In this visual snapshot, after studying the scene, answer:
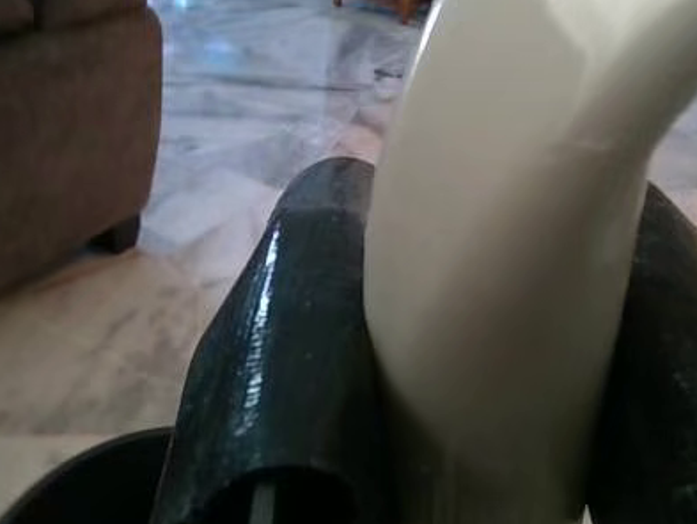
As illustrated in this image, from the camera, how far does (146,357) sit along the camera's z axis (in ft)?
3.62

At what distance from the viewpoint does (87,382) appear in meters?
1.05

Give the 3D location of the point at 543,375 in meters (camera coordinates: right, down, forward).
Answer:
(0.015, 0.009, 0.058)

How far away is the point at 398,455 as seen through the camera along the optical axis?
2.54 inches

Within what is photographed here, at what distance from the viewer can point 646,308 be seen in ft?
0.20

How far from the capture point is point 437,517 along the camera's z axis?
0.07 metres

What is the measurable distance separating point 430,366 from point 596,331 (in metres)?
0.01

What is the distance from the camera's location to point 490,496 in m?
0.07

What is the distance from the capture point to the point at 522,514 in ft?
0.22

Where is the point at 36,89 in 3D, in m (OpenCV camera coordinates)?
(-0.406, -0.224, 0.931)

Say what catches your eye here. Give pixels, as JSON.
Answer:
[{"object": "white dustpan handle", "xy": [589, 100]}]

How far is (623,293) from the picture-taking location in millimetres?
58
